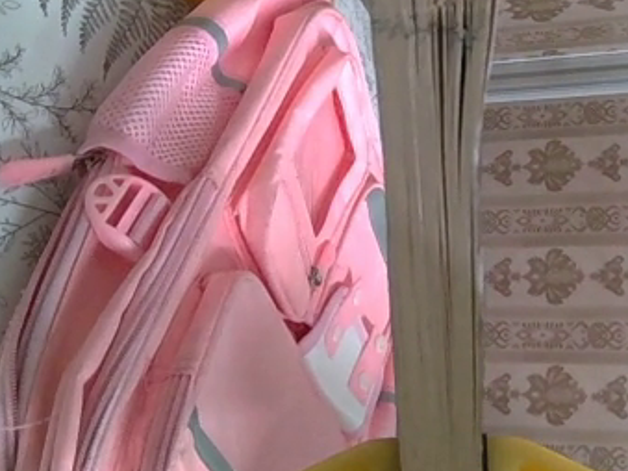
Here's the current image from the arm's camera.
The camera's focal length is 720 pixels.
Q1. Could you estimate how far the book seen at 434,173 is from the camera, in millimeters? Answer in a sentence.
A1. From the viewpoint of this photo, the book seen at 434,173 is 78 millimeters away.

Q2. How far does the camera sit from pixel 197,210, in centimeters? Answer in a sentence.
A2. Relative to the camera, pixel 197,210 sits at a depth of 33.5 centimeters.

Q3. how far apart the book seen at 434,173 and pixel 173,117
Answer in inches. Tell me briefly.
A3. Straight-line distance, the book seen at 434,173 to pixel 173,117: 11.4 inches.

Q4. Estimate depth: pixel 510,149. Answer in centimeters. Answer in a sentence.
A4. In camera coordinates, pixel 510,149 has a depth of 90.2 centimeters.

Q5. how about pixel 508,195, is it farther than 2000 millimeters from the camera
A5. No.

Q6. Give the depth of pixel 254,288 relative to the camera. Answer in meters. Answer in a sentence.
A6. The camera is separated from pixel 254,288 by 0.372 meters.

